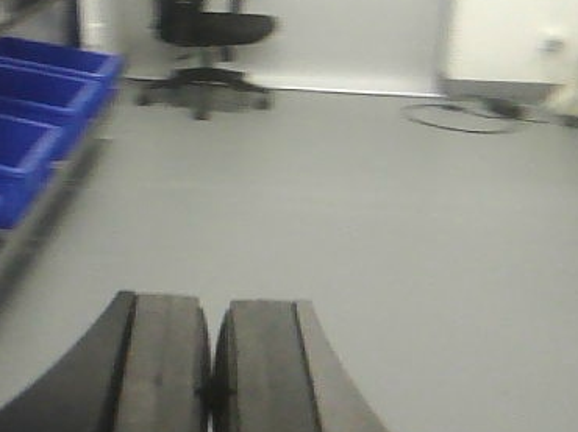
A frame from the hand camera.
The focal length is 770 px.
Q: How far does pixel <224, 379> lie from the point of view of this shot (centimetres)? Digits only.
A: 10.1
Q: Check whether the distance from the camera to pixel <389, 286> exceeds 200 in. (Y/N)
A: N
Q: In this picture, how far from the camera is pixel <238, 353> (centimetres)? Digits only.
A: 10.3
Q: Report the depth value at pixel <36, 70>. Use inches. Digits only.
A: 95.3
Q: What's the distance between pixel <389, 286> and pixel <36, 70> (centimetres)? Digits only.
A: 129.9
